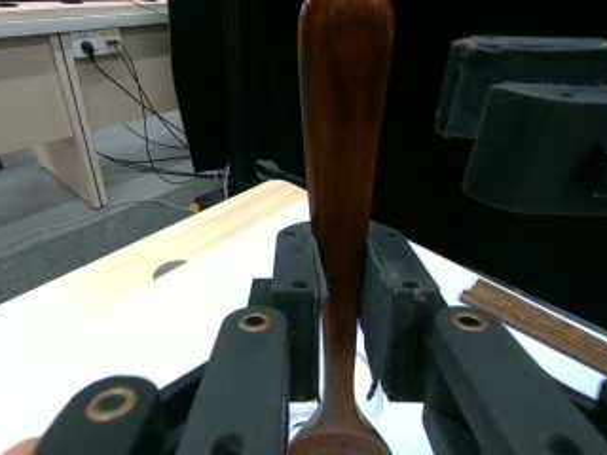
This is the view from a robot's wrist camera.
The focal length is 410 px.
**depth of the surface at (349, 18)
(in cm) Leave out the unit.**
6.6

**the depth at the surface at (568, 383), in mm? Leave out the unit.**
347

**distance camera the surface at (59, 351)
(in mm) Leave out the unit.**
346

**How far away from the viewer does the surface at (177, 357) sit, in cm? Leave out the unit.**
34.9

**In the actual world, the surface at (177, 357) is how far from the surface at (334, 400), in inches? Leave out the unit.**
10.8

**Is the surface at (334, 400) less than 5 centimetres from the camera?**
No

